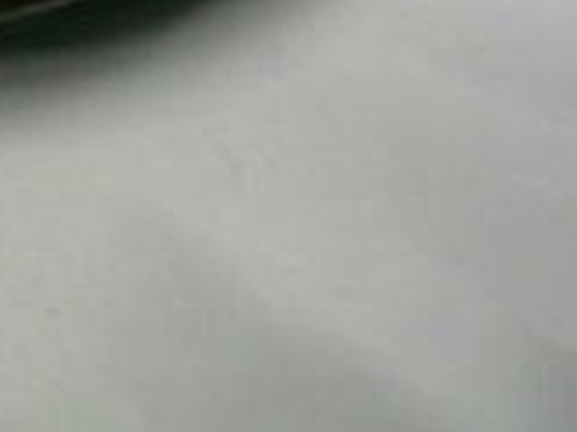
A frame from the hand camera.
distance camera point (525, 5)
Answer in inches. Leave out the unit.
6.5

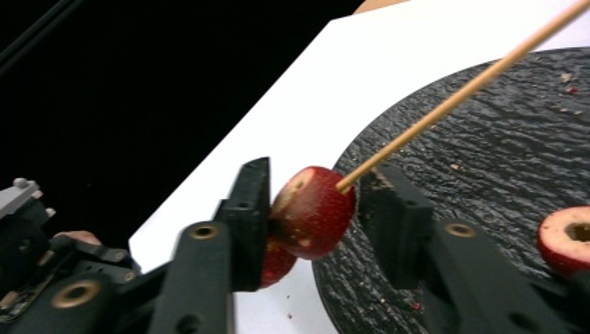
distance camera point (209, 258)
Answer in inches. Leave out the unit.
2.4

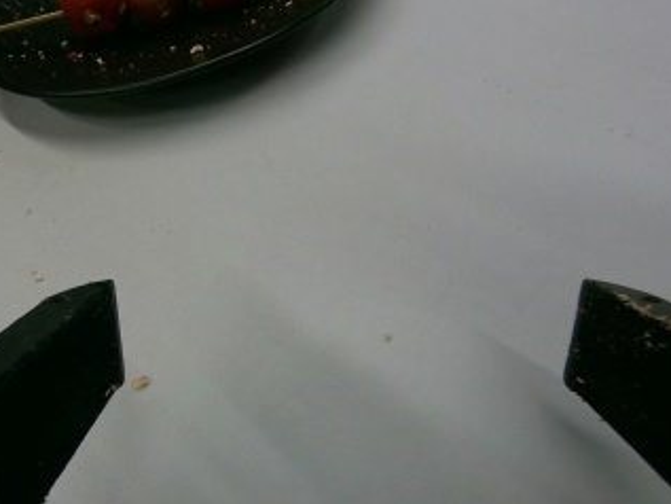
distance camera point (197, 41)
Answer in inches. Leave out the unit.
7.8

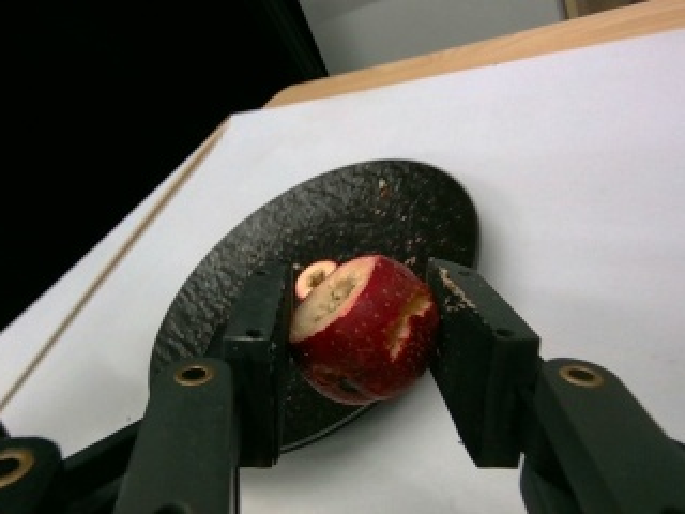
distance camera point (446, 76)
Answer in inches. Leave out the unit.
16.3

